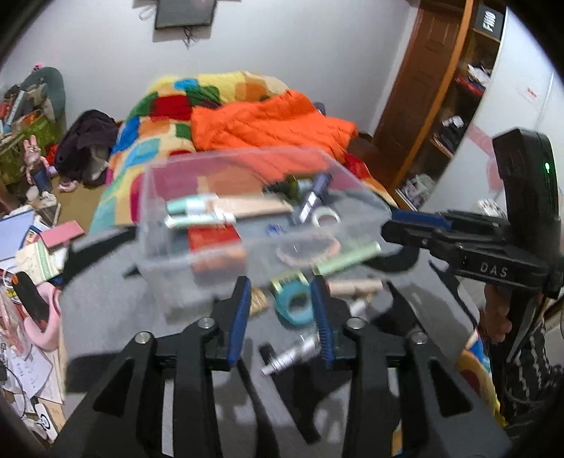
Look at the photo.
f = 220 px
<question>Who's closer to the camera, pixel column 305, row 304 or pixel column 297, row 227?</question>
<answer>pixel column 305, row 304</answer>
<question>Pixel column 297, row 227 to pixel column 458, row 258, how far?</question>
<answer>213 mm</answer>
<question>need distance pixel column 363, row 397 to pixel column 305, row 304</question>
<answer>166 mm</answer>
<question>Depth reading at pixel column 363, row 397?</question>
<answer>45 mm</answer>
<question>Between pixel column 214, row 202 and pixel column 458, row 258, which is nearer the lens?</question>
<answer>pixel column 458, row 258</answer>
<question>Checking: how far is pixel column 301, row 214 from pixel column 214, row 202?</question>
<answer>113 mm</answer>
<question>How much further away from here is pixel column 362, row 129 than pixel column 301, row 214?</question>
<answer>1979 mm</answer>
